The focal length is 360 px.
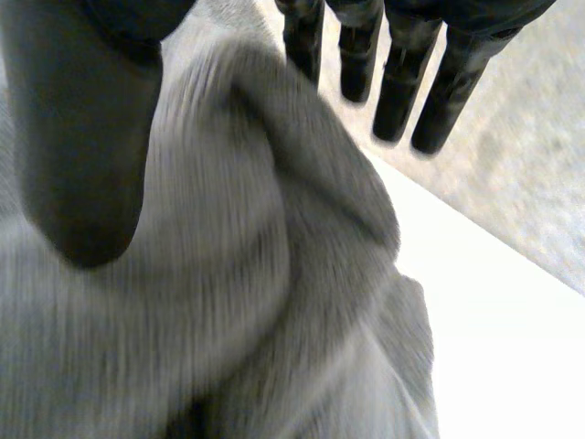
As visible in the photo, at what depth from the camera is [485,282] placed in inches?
15.66

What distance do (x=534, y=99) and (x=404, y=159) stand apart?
0.653 feet

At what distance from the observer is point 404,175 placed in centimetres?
62.0

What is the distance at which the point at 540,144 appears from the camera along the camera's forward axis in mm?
495

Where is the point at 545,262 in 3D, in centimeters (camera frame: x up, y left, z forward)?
(-6.5, -36.8, 51.3)

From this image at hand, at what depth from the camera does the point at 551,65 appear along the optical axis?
1.556 feet

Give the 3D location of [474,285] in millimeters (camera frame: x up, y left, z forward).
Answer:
(-74, -198, 382)

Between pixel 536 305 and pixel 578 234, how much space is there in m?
0.159

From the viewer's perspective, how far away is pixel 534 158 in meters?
0.502

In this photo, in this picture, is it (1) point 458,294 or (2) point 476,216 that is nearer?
(1) point 458,294

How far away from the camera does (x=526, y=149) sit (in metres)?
0.506

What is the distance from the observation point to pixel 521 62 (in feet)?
1.620

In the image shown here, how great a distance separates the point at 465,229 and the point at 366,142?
0.770 feet

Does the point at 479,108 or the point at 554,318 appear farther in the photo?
the point at 479,108

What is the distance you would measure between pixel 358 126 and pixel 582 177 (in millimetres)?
341

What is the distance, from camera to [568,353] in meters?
0.342
